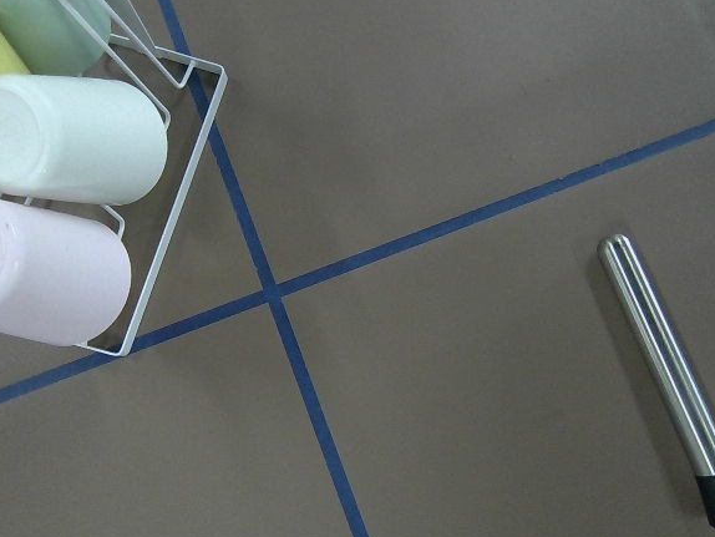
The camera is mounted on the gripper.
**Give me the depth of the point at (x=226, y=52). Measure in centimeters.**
roughly 45.2 cm

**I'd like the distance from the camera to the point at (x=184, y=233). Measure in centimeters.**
roughly 42.8 cm

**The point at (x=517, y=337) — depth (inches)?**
roughly 16.5 in

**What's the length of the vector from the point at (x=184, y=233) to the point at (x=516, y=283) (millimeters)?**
roughly 246 mm

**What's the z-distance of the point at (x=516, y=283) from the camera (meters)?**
roughly 0.425 m

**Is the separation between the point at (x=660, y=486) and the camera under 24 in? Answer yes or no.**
yes

